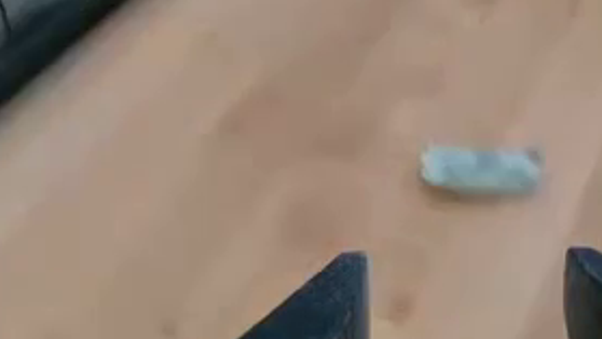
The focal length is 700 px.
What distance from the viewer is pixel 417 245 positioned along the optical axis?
12.49 inches

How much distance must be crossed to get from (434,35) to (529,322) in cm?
18.9

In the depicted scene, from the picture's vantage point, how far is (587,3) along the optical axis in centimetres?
40.8

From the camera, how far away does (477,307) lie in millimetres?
293

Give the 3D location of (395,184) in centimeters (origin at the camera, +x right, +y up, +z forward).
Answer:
(4.7, -0.7, 34.1)

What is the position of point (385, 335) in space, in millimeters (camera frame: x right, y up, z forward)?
(36, -69, 292)

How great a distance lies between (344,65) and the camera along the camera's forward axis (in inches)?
15.74

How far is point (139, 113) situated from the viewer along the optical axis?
0.40 m

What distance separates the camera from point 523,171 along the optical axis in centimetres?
33.2

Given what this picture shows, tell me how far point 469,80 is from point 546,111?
0.05 metres

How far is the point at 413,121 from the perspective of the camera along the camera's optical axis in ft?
1.20

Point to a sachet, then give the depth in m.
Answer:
(480, 169), 0.337 m

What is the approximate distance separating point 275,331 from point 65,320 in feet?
0.86

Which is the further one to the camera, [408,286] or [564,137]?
[564,137]

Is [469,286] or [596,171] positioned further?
[596,171]

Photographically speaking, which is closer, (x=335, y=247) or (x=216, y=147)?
(x=335, y=247)

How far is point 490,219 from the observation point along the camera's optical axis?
32.0 centimetres

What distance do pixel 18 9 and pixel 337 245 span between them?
74.35 inches
